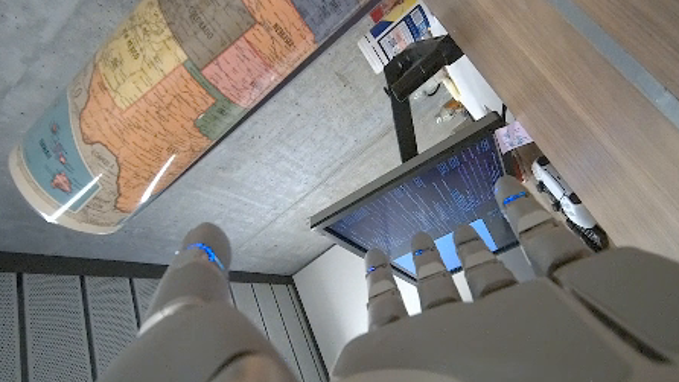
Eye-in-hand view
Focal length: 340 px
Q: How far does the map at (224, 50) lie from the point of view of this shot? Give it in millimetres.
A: 282 millimetres.
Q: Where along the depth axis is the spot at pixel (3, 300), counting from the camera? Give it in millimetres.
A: 1222 millimetres.
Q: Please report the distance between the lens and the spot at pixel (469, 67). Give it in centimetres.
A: 86.2 centimetres.
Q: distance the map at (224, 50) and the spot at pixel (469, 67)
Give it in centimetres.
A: 74.1 centimetres.
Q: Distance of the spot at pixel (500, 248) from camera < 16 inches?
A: No.
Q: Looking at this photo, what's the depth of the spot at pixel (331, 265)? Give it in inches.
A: 99.0 inches.
